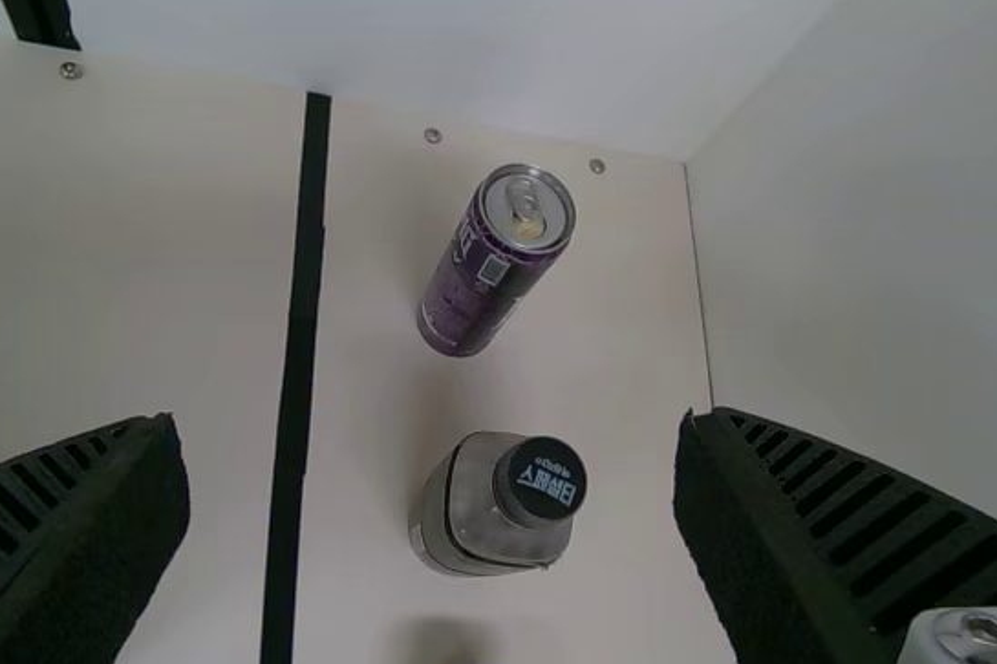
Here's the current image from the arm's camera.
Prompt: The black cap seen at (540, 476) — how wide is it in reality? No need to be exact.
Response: 42mm or so.

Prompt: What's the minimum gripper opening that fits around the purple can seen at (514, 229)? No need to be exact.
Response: Around 50mm across.

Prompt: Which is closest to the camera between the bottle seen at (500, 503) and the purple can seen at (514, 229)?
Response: The bottle is in front.

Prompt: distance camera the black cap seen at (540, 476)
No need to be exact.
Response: It's 318mm away.

